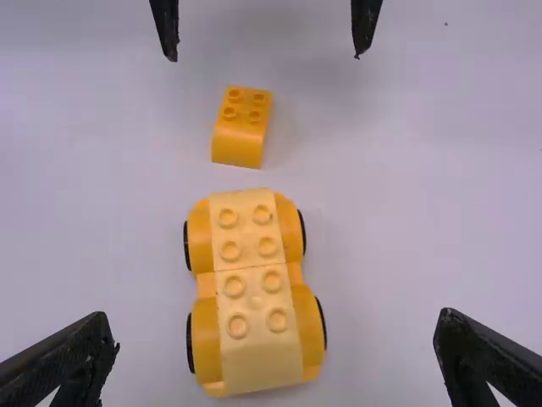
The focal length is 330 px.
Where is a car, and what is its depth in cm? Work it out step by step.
Position in the image: (254, 292)
Opposite edges: (241, 191), (263, 389)
Size in the image = √((263 − 241)² + (389 − 191)²) = 199 px
True size ≈ 9.0 cm
Distance = focal length × true size ÷ size in the image = 330 × 9.0 ÷ 199 = 14.9 cm
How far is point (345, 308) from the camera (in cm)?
17.9
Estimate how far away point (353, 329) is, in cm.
17.4
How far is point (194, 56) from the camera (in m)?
0.272
